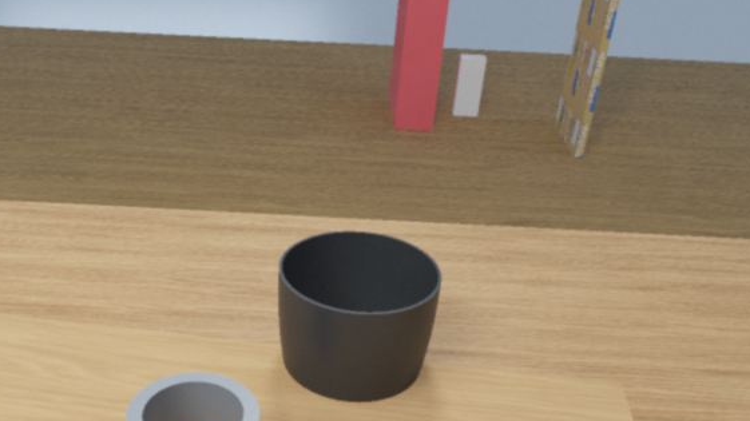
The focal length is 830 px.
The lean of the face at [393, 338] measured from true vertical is 1°.
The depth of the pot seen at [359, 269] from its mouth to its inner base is 3.5in.
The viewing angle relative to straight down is 64°.
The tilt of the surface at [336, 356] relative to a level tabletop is 87°.
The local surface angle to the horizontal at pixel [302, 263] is 89°.
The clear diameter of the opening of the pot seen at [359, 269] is 5.3in.
